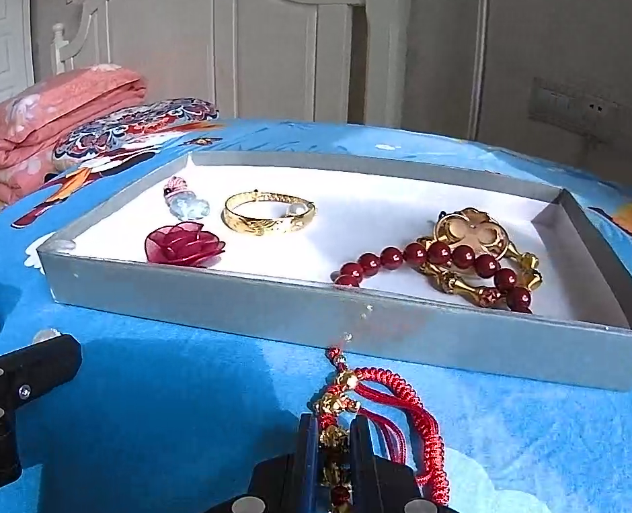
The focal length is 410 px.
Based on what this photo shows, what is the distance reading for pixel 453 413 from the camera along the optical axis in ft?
0.438

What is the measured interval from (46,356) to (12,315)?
9.4 cm

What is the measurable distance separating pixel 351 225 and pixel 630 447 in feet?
0.638

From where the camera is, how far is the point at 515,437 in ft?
0.400

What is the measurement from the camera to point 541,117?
0.703m

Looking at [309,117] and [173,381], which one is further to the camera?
[309,117]

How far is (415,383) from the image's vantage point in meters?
0.147

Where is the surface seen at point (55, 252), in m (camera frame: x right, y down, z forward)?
(-0.128, -0.007, 0.176)

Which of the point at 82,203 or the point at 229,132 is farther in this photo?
the point at 229,132

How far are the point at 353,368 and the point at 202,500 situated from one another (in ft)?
0.247

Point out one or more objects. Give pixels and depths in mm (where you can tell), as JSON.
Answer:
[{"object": "gold ornament", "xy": [472, 234], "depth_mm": 213}, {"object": "shallow grey box", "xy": [302, 314], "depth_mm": 155}, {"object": "pale blue charm", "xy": [187, 203], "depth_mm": 268}, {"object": "gold bangle", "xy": [268, 211]}]

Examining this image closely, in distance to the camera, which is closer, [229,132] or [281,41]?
[229,132]

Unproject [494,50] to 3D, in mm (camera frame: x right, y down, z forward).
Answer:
(342, -425, 700)

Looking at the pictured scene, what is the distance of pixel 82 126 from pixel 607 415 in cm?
97.5

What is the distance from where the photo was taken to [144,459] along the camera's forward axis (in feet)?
0.383

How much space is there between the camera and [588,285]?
0.195 m

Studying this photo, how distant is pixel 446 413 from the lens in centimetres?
13.4

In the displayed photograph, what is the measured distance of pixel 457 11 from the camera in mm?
703
